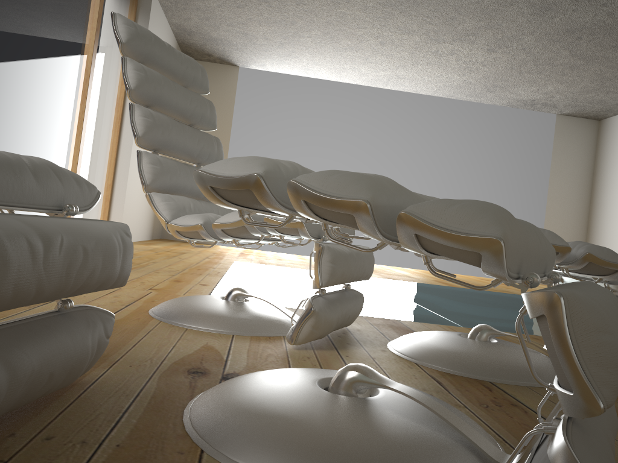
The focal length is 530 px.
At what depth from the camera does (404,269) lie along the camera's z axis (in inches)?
278

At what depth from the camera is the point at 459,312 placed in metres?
2.86

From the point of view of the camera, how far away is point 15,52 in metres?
2.93

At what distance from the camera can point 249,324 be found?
1.62 m

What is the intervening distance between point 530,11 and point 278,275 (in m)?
3.17

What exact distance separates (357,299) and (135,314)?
0.74 m

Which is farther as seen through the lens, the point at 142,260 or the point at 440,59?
the point at 440,59

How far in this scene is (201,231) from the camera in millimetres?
1599

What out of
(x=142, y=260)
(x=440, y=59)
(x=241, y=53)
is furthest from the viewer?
(x=241, y=53)

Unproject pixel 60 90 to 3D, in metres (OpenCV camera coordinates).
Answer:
(-1.67, -0.84, 3.60)

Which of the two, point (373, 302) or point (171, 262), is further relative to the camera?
point (171, 262)

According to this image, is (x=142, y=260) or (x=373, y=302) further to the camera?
(x=142, y=260)

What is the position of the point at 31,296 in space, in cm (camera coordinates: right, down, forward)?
(-36, 10, 69)

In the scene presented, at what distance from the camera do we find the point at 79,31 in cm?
380

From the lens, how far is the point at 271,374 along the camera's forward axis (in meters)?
1.00

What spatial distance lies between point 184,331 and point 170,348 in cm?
21

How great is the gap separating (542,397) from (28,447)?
3.65 ft

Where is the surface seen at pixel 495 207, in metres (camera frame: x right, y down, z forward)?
(0.23, -0.01, 0.66)

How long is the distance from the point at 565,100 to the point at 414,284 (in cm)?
411

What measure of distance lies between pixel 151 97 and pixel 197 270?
1.73 m

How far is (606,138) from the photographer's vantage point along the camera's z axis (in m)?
7.53

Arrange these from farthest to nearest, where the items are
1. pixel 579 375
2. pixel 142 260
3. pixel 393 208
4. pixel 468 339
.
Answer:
1. pixel 142 260
2. pixel 468 339
3. pixel 393 208
4. pixel 579 375

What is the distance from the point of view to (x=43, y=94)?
335cm
